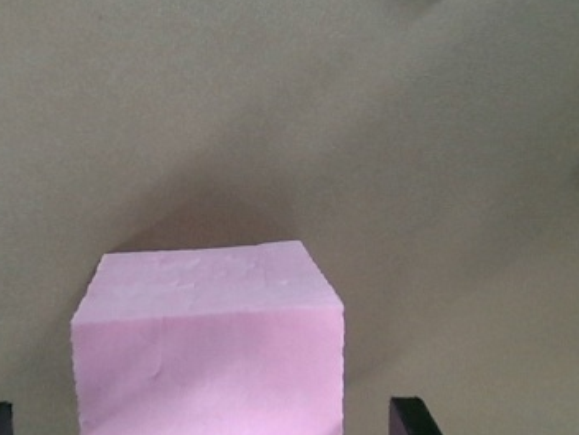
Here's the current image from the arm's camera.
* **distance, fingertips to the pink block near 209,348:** 1.1 in
